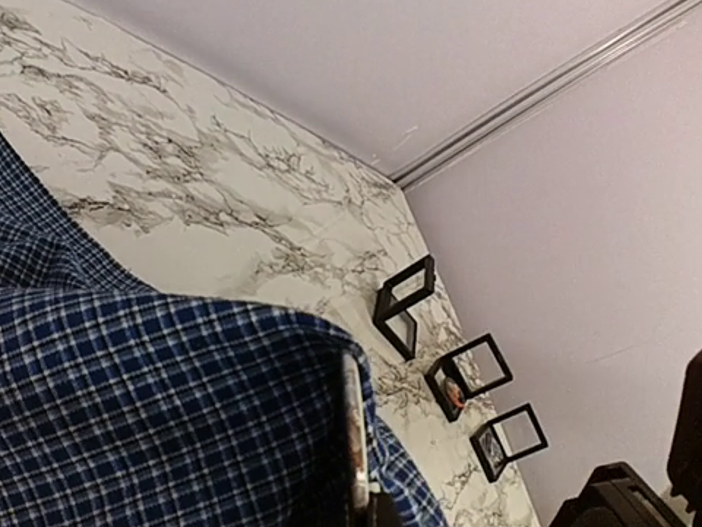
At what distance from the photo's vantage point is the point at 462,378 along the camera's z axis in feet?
2.069

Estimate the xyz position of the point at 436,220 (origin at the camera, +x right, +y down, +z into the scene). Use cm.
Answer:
(15.7, -7.9, 89.4)

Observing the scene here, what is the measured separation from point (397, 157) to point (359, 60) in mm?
260

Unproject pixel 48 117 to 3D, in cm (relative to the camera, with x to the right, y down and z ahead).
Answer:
(-21.9, -10.4, 30.1)

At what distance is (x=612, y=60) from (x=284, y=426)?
88.8cm

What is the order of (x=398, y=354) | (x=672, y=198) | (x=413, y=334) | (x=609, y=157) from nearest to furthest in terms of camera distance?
(x=398, y=354)
(x=413, y=334)
(x=672, y=198)
(x=609, y=157)

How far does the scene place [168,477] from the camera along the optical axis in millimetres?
119

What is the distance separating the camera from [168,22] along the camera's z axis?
467mm

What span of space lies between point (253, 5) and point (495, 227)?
1.773 feet

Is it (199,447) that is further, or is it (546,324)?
(546,324)

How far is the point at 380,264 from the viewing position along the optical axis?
0.643 m

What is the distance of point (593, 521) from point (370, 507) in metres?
0.096

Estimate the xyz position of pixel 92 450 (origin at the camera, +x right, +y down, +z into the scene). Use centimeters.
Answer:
(-7.1, 5.1, 11.6)

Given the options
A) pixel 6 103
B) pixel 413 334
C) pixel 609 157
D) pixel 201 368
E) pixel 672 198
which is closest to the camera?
pixel 201 368

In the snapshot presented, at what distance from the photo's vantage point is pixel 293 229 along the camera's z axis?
0.511 metres

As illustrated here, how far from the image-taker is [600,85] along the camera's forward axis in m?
0.756

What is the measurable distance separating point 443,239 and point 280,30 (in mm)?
484

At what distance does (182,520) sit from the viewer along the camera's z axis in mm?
118

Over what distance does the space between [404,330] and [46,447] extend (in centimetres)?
50.2

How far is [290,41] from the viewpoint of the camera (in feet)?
1.827

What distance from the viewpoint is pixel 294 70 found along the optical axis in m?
0.604

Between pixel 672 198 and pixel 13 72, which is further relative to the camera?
pixel 672 198

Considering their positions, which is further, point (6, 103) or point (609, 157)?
point (609, 157)
